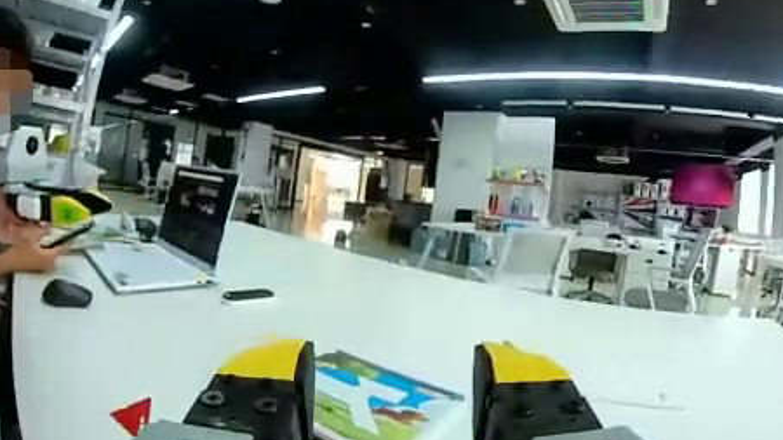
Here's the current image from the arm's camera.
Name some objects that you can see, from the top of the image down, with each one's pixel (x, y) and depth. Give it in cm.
1. silver laptop: [185, 249], 81.8 cm
2. white office chair: [526, 260], 207.4 cm
3. white office chair: [681, 296], 187.1 cm
4. red triangle: [133, 418], 23.8 cm

